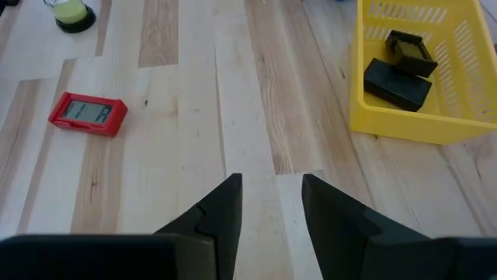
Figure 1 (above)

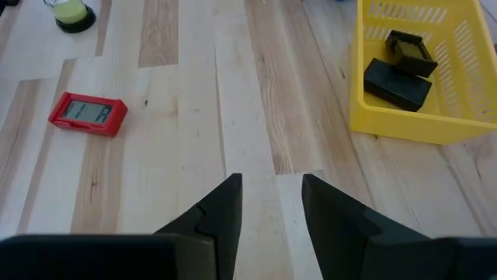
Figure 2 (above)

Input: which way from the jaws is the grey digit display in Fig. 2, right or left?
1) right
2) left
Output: 2)
